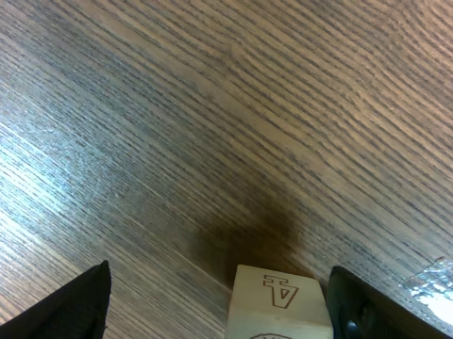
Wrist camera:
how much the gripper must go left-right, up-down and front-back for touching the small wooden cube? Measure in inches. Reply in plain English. 0.7 inches to the right, 0.2 inches down and 0.1 inches back.
